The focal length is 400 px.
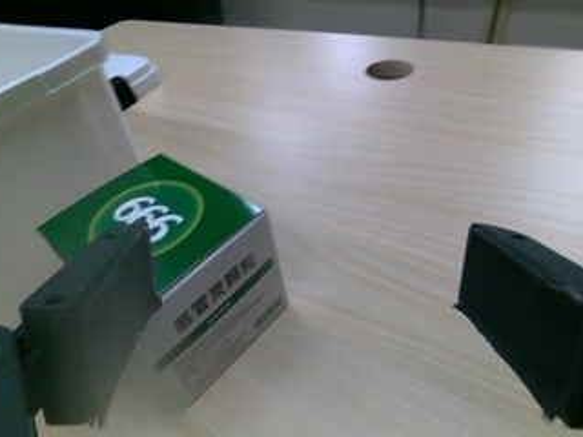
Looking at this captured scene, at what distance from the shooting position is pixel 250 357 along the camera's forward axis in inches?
8.16

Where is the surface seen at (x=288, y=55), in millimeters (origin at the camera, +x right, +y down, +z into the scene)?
(-4, -201, 486)

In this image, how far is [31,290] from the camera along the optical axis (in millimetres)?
229

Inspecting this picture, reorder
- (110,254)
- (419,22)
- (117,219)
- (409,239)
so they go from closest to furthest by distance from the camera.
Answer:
(110,254) → (117,219) → (409,239) → (419,22)

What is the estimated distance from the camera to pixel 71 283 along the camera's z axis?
6.9cm

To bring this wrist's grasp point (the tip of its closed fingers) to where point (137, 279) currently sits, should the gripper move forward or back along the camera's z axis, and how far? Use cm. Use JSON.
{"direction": "back", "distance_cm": 2.5}

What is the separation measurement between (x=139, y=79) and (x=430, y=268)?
391 millimetres

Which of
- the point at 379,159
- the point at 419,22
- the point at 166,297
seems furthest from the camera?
the point at 419,22

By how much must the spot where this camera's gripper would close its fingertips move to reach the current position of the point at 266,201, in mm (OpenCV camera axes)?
(-22, -19, 185)

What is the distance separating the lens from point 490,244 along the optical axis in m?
0.089

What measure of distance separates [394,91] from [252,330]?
0.936ft

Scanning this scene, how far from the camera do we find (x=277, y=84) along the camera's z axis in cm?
43.3

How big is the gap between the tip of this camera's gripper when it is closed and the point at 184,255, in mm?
65

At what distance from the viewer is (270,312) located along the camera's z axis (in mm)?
214

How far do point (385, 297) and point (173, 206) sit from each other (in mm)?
127

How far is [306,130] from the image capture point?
0.360 m

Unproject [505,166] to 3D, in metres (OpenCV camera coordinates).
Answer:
(0.155, -0.038, 0.294)

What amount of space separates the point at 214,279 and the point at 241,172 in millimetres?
175

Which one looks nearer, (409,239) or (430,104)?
(409,239)

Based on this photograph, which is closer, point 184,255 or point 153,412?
point 184,255

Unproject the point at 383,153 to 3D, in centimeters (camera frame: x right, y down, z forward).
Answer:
(7.3, -5.2, 32.2)

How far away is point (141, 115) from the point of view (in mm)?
423

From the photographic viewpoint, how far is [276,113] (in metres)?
0.389

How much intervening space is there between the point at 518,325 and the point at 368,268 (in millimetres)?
160

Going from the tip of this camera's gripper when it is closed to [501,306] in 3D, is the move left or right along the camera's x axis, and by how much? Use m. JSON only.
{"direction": "right", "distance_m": 0.042}

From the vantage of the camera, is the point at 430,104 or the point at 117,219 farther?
the point at 430,104

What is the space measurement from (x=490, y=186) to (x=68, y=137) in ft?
0.899
